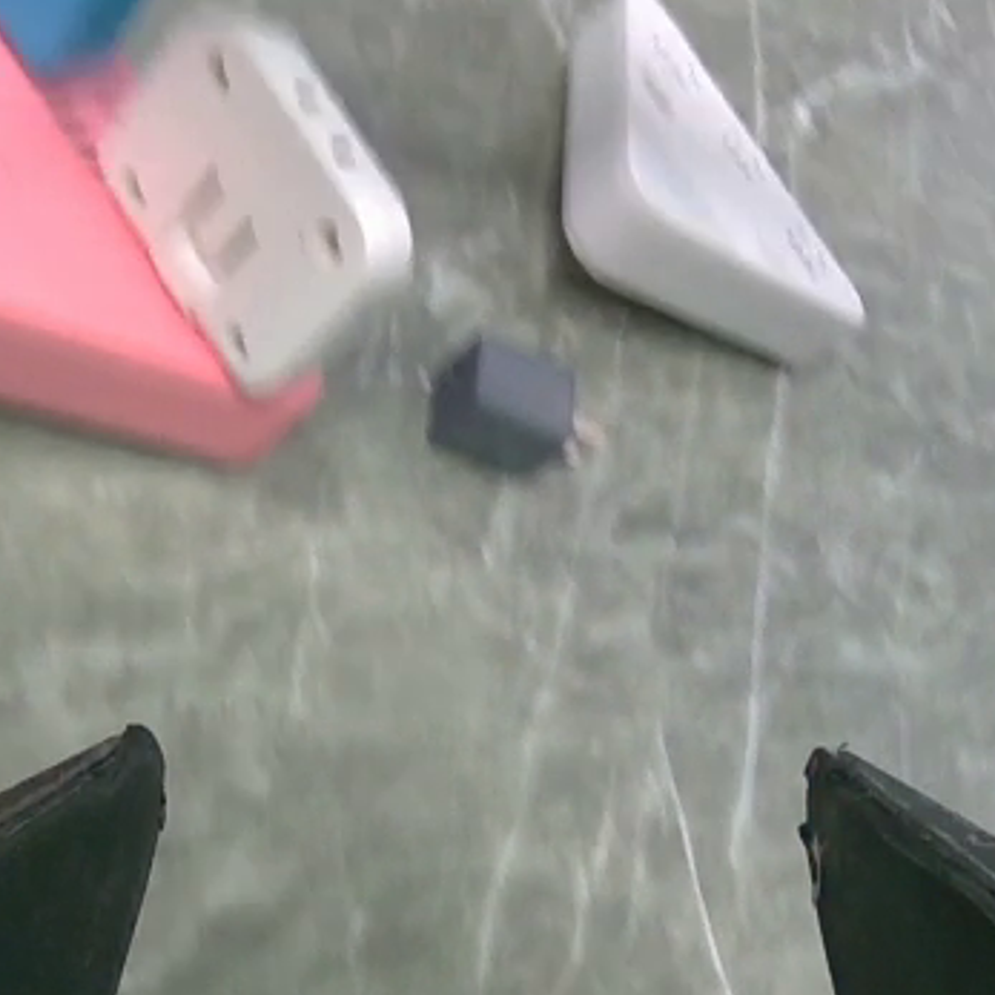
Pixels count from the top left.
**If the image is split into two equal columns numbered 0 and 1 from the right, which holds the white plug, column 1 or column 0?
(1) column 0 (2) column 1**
(2)

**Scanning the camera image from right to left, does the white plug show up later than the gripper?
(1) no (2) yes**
(2)

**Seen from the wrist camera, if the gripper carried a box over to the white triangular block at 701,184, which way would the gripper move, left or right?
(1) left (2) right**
(2)

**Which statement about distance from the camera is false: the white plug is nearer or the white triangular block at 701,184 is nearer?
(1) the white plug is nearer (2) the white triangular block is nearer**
(2)

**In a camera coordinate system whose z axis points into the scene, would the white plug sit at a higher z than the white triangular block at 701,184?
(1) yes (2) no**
(2)

